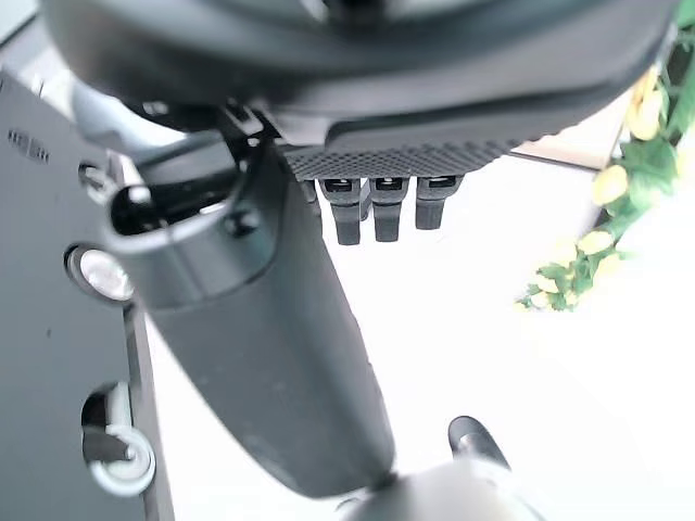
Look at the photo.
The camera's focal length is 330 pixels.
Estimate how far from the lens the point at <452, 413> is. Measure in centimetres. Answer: ~55 cm
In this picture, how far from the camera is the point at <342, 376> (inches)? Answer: ~3 in
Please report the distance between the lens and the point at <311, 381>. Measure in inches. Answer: ~3 in
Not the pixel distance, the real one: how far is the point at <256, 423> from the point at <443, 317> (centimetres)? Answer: ~58 cm
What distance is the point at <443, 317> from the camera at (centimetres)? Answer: ~61 cm
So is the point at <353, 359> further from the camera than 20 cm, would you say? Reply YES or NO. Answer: NO
